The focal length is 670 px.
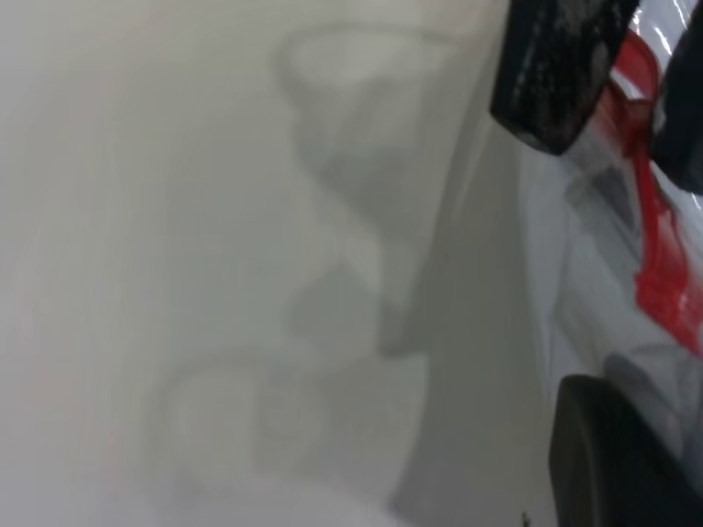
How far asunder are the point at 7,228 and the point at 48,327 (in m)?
0.042

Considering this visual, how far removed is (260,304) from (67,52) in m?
0.138

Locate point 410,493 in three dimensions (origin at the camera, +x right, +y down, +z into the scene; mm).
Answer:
(15, 67, 204)

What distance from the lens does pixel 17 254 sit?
23.3cm

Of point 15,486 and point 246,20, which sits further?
point 246,20

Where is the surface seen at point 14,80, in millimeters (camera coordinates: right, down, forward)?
(-135, -75, 266)

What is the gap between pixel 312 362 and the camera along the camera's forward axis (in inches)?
8.73

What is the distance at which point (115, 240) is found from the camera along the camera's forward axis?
237mm

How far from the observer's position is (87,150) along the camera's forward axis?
0.828 feet

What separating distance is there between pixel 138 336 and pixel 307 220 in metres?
0.070

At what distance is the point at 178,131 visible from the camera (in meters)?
0.257

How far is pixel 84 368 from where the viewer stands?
0.218 m

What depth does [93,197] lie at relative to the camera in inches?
9.61

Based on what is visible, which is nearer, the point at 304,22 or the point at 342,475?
the point at 342,475

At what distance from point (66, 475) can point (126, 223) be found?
0.284ft

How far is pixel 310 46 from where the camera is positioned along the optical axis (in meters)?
0.279

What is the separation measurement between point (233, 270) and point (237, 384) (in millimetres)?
40

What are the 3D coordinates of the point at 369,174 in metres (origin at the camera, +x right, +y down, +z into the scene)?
(0.004, -0.037, 0.254)

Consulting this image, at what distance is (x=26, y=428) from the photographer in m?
0.209

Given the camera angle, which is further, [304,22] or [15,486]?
[304,22]

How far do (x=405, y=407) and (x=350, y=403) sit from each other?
0.058 feet
